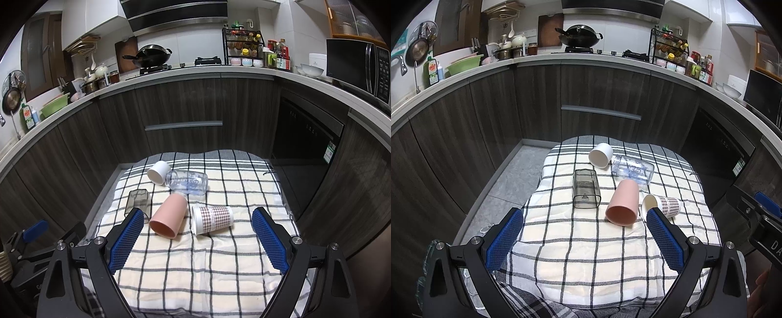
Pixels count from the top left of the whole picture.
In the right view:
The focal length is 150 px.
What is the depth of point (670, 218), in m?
0.351
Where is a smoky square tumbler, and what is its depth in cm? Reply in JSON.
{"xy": [585, 192], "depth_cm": 40.6}
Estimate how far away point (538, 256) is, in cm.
26.1
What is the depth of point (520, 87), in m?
0.958
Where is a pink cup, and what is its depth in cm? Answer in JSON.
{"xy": [622, 205], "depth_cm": 30.0}
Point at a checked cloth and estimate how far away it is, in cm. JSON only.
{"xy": [598, 256], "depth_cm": 27.7}
